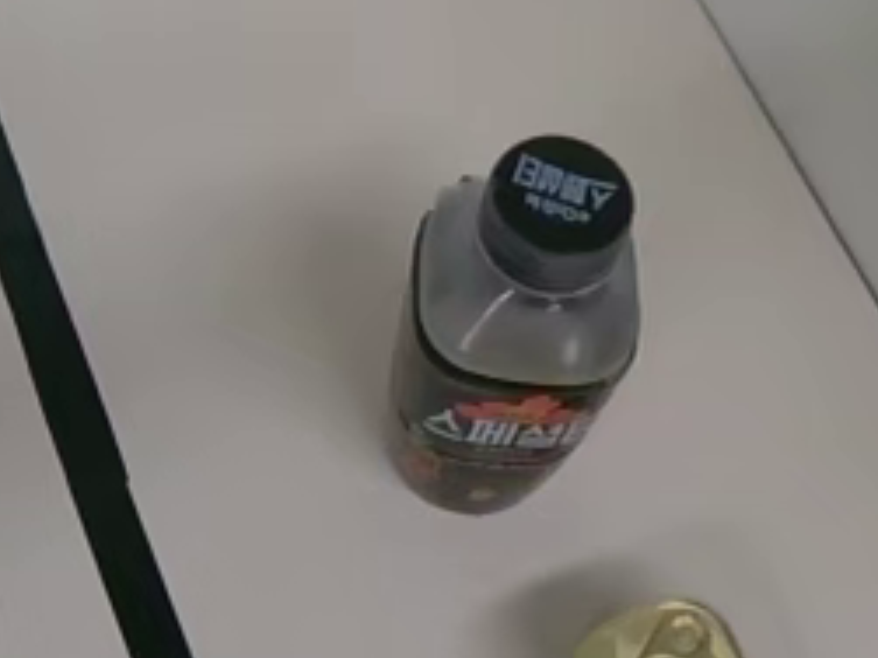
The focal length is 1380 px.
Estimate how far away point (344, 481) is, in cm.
49.0
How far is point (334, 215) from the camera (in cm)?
53.5
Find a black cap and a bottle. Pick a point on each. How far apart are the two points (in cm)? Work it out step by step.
Black cap: at (557, 208), depth: about 36.0 cm
Bottle: at (519, 327), depth: about 38.1 cm
Gap across the image: about 3.2 cm
Depth gap = 38.1 - 36.0 = 2.1 cm
Straight-line distance = sqrt(gap across the image^2 + depth gap^2) = sqrt(3.2^2 + 2.1^2) = 3.8 cm
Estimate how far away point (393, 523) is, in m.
0.49
